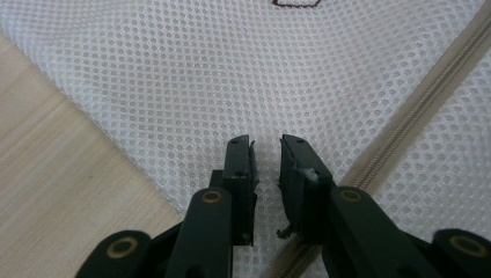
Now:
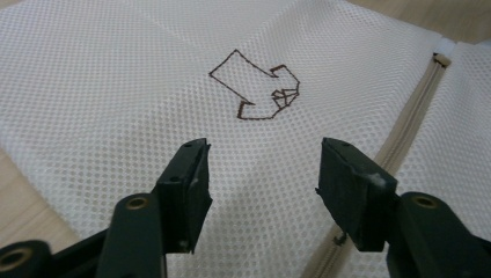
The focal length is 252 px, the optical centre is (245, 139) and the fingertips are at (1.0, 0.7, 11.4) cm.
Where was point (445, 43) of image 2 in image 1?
out of view
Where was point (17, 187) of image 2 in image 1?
[29, 78]
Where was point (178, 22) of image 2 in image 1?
out of view
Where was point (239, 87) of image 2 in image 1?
out of view
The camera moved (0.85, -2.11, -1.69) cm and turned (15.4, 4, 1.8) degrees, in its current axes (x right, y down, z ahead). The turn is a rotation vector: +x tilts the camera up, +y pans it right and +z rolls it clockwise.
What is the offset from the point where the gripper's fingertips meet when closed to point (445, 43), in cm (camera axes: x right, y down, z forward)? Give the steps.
Match in image 1: out of view, so can't triangulate
Estimated depth ~ 22.2 cm
Right of the camera ~ 17.8 cm
Down from the camera ~ -8.5 cm
From the fingertips = (right, down, depth) - fingertips = (17.8, -8.5, 22.2) - (1.0, 0.7, 11.4) = (16.8, -9.2, 10.8) cm
Is that point where the fingertips would close? no
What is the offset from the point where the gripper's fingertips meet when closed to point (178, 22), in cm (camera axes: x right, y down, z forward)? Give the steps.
Match in image 1: out of view, so can't triangulate
Estimated depth ~ 21.9 cm
Right of the camera = (x - centre x) * depth / focal length = (178 - 245) * 21.9 / 252 = -5.8 cm
Down from the camera = (y - centre y) * depth / focal length = (22 - 139) * 21.9 / 252 = -10.2 cm
From the fingertips = (right, down, depth) - fingertips = (-5.8, -10.2, 21.9) - (1.0, 0.7, 11.4) = (-6.8, -10.9, 10.5) cm
Is that point where the fingertips would close? no
